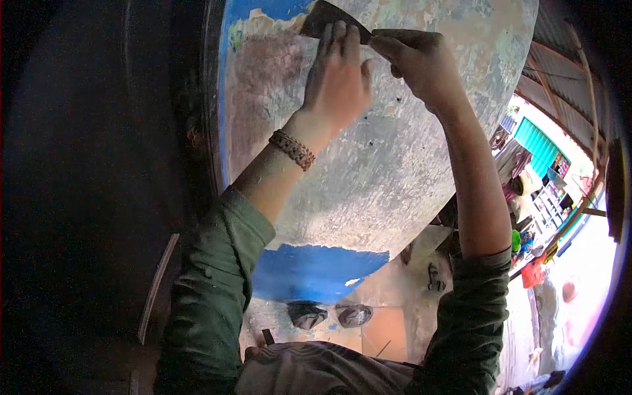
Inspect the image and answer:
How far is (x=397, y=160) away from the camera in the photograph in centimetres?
41.3

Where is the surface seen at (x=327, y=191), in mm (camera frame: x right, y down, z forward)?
(38, 2, 483)

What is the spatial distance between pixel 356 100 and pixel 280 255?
2.109 ft

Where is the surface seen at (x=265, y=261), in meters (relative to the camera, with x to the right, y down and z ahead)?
(-0.188, 0.291, 0.786)

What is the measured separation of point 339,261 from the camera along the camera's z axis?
0.73 metres

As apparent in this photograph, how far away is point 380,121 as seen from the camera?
0.35m

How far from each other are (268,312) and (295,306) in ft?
0.62

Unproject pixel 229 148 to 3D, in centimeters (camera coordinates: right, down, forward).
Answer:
(-17.4, -8.9, 40.0)

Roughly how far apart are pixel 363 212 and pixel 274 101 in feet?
1.19

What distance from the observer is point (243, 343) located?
97.3 cm

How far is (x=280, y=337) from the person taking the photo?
3.377 ft

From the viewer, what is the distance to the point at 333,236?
0.62 m

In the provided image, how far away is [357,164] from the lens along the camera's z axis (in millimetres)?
428

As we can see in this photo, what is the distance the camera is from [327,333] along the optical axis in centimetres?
111.2

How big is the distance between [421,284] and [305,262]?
1.38 meters

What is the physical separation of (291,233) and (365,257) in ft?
0.99

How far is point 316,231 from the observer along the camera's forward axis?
605 millimetres
